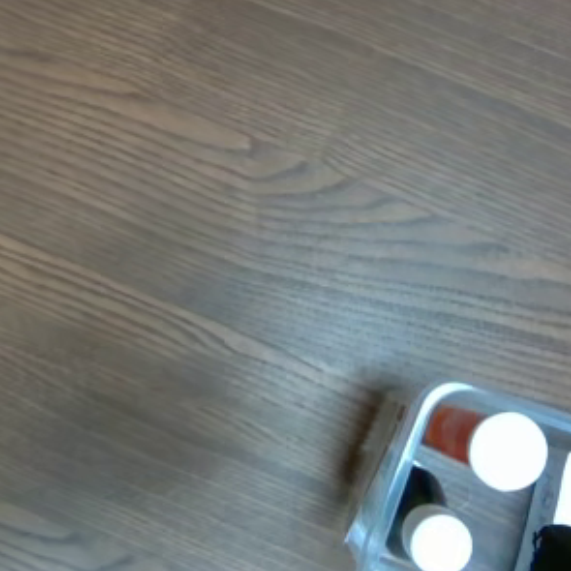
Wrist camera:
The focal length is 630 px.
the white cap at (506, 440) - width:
3.5cm
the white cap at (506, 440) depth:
27.7cm
